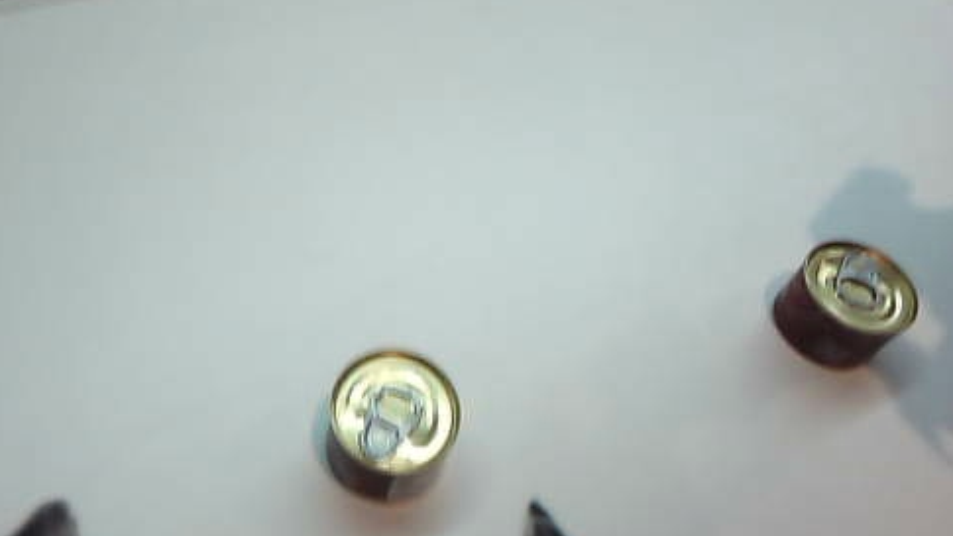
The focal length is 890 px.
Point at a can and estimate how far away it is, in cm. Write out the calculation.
Position in the image: (847, 301)
Endpoints: (798, 349), (888, 259)
Size in the image = √((888 − 798)² + (349 − 259)²) = 127 px
Physical size ≈ 6.3 cm
Depth = focal length × physical size / size in the image = 890 × 6.3 / 127 = 44.1 cm
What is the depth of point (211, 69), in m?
0.528
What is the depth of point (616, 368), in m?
0.429
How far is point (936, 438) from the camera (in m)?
0.423
